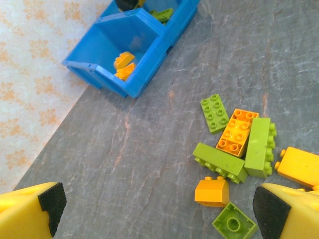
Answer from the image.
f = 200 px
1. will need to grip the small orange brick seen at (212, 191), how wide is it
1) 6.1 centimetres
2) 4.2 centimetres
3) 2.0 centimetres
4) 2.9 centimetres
2)
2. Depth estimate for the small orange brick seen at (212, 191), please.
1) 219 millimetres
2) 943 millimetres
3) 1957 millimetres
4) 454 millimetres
1)
